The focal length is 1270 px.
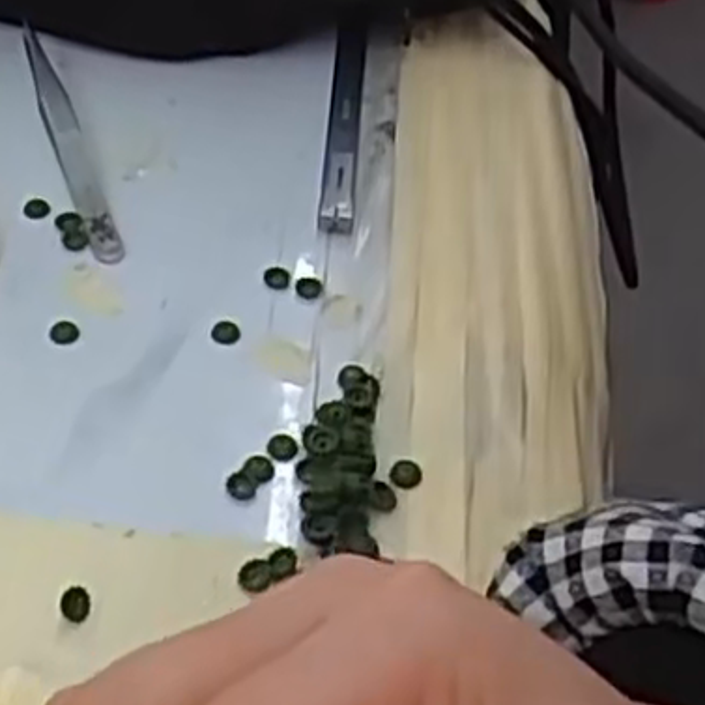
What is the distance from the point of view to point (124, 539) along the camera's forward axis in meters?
0.314

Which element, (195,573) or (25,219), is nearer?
(195,573)

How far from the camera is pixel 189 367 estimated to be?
0.361 metres

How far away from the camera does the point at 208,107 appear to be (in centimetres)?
44.9

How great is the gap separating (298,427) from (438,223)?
9.0 centimetres

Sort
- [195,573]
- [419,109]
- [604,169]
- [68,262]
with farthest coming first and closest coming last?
[604,169]
[419,109]
[68,262]
[195,573]

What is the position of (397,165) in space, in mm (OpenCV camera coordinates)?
(15, -63, 424)

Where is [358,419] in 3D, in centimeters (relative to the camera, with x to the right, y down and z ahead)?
(0.1, 1.8, 34.6)

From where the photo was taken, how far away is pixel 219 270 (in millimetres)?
388

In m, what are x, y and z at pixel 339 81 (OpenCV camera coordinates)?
(-0.005, -0.099, 0.460)

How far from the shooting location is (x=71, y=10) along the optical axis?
0.453m

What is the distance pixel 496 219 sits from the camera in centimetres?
39.9

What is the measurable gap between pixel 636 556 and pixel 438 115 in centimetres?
22.1

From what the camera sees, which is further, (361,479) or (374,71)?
(374,71)

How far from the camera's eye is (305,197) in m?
0.412

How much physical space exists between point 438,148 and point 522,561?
0.184 meters

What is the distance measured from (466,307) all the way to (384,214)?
0.157 feet

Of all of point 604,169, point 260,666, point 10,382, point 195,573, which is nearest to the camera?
point 260,666

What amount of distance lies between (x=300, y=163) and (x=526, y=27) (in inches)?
4.07

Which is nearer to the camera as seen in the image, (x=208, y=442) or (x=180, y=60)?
(x=208, y=442)

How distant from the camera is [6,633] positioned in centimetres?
29.3

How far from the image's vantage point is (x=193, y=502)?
326mm

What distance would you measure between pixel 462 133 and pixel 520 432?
12.5 centimetres
